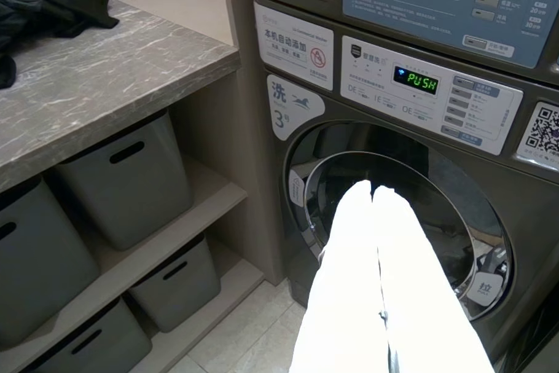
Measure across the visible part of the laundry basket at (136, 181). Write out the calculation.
Real size ~ 22.5 cm
Endpoints: (86, 209), (180, 159)
Size in the image = sqrt((180 - 86)**2 + (209 - 159)**2) = 106 px
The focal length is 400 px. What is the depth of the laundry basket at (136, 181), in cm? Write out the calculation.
Distance from the camera = focal length * real size / size in the image = 400 * 22.5 / 106 = 84.9 cm
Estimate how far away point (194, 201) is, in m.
1.086
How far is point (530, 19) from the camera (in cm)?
45.1
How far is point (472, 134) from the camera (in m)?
0.583
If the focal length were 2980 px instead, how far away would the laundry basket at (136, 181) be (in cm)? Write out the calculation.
Distance from the camera = focal length * real size / size in the image = 2980 * 22.5 / 106 = 632.5 cm
